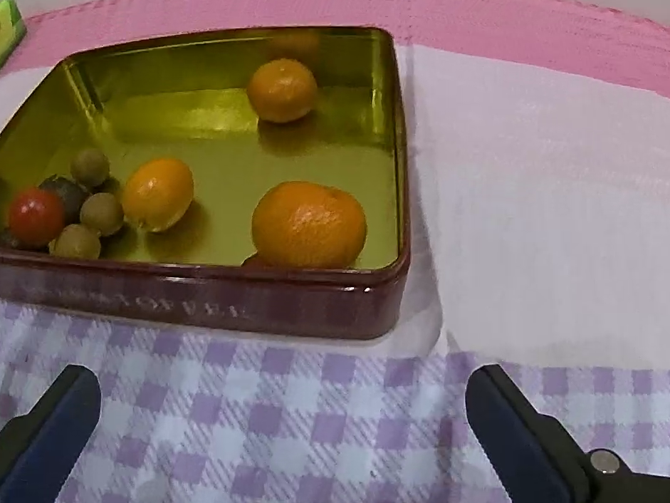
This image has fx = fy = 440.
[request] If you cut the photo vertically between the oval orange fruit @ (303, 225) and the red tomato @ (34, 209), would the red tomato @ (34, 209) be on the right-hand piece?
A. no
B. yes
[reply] A. no
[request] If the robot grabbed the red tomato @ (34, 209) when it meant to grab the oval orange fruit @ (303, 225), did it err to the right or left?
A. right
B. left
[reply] B. left
